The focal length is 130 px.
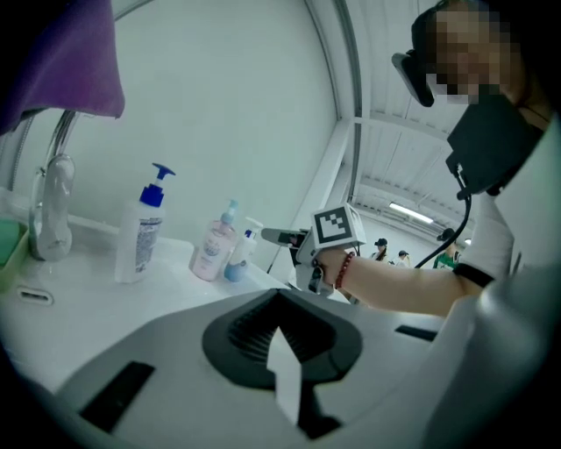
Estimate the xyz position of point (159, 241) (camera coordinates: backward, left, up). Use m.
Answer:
(-0.218, 0.247, -0.034)

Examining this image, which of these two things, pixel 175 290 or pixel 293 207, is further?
pixel 293 207

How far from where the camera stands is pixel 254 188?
68.9cm

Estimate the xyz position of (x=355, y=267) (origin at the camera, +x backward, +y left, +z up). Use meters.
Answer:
(-0.186, -0.120, -0.067)

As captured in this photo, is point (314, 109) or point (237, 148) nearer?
point (237, 148)

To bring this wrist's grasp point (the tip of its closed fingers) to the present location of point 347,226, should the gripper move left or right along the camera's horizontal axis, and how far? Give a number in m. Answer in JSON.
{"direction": "right", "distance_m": 0.093}

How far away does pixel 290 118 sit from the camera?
2.242 feet

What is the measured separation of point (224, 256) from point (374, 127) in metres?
2.44

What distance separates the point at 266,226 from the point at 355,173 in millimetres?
2557

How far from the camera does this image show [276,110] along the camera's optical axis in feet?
1.87

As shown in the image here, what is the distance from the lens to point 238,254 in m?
0.31

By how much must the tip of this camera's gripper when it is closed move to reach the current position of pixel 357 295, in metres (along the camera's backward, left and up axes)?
(-0.073, -0.120, -0.061)

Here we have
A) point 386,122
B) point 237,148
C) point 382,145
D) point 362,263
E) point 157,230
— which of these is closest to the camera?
point 157,230

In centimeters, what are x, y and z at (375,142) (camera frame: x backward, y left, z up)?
(-167.4, -158.7, 136.1)

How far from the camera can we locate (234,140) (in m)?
0.47

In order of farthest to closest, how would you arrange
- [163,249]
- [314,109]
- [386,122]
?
[386,122], [314,109], [163,249]

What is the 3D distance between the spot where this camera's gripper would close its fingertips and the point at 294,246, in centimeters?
13.8

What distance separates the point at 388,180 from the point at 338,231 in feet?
10.67

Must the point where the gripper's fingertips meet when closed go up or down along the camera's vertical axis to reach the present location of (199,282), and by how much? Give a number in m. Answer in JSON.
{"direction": "down", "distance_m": 0.072}

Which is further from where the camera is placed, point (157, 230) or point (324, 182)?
point (324, 182)

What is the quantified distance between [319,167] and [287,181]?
2.021 ft

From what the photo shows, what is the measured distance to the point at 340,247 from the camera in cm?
20.8

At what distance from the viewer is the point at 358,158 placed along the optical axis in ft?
6.56

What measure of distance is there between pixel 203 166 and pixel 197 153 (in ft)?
0.17

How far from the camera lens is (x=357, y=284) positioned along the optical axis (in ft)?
0.59

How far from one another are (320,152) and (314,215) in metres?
1.30

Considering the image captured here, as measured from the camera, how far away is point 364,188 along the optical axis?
2.86 meters
